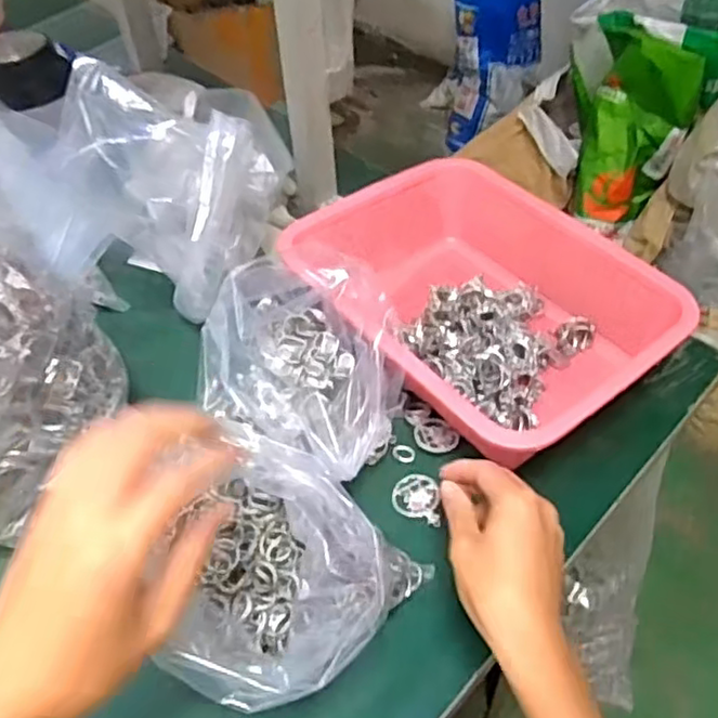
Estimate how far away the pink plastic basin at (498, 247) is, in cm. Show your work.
Edges: (386, 176), (610, 402)
Physical span ≈ 27.1 cm
Span in pixels = √((610 - 386)² + (402 - 176)²) = 318 px
Focal length ≈ 710 px
Distance from the camera = focal length × physical span / span in pixels = 710 × 27.1 / 318 = 60.5 cm
